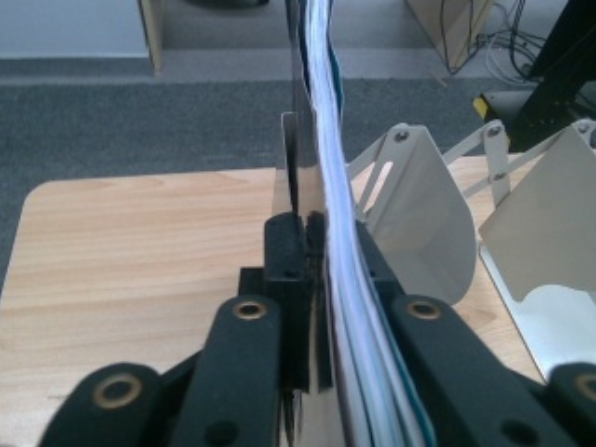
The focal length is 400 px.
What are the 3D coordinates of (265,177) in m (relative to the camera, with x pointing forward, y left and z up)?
(0.424, 0.035, 0.048)

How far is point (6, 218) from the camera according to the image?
1079 mm

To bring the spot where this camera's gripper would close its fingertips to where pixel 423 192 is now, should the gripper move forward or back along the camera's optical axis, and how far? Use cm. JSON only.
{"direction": "forward", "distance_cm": 15.8}

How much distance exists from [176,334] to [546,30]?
215.2 centimetres

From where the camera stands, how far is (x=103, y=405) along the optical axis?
52 millimetres

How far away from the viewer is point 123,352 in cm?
30.2

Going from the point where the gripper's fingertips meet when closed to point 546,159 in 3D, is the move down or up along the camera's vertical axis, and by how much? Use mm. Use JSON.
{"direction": "up", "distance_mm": 54}

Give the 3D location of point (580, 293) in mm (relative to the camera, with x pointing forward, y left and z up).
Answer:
(392, -260, -65)

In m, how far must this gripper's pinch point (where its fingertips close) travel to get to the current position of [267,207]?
0.292

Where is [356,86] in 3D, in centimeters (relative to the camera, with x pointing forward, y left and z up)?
(159.0, -22.5, 53.4)

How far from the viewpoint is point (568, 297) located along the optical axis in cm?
38.8

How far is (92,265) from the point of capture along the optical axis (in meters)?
0.340

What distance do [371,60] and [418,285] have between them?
5.280 feet

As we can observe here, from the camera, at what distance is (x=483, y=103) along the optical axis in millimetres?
1622

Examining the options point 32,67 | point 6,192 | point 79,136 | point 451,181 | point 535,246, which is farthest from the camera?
point 32,67

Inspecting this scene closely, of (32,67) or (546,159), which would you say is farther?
(32,67)

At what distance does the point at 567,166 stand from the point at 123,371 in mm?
323

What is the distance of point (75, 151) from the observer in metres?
1.245

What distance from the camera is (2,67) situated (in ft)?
4.501

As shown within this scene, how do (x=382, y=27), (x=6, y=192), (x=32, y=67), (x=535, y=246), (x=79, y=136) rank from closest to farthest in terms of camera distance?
(x=535, y=246) < (x=6, y=192) < (x=79, y=136) < (x=32, y=67) < (x=382, y=27)

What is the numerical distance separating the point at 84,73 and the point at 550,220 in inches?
62.80

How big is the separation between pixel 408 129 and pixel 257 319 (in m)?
0.221

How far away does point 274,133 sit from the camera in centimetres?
139.4

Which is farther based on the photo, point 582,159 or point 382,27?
point 382,27

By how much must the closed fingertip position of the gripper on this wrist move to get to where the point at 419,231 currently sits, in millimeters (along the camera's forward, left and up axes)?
(167, -80, 1)

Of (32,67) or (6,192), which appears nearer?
(6,192)

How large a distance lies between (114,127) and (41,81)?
1.273 feet
